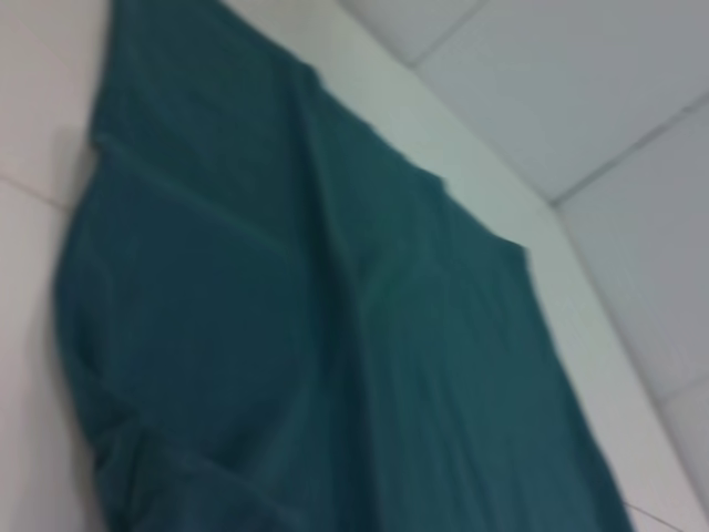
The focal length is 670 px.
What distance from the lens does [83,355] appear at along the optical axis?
0.244 m

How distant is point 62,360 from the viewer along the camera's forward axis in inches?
9.42

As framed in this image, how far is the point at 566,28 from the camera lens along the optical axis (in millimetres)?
912

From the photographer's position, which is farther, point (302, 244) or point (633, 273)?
point (633, 273)

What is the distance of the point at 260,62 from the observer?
521 mm

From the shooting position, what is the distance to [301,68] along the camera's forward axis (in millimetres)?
565

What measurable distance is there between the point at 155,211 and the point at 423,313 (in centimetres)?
23.2

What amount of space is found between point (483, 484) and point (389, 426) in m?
0.088

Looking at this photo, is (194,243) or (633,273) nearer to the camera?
(194,243)

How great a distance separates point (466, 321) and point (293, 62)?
257 millimetres

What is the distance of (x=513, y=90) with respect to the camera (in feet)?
3.172

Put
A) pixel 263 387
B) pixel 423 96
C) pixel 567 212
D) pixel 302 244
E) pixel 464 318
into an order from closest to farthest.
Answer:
pixel 263 387 < pixel 302 244 < pixel 464 318 < pixel 423 96 < pixel 567 212

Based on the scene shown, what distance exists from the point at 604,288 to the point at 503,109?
30.5 cm

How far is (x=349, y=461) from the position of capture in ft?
1.049

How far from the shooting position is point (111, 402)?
239mm

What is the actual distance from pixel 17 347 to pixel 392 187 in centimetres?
40.3

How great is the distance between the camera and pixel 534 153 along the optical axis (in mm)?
1048

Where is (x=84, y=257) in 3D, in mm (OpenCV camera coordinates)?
(-105, -5, 272)

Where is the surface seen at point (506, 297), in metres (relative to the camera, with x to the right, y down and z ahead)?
(0.155, 0.026, 0.658)

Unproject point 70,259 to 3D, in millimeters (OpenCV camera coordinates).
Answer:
(-109, -4, 268)

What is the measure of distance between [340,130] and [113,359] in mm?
362

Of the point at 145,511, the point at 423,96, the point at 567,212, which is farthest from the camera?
the point at 567,212

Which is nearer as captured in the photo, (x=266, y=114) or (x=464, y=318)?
(x=266, y=114)
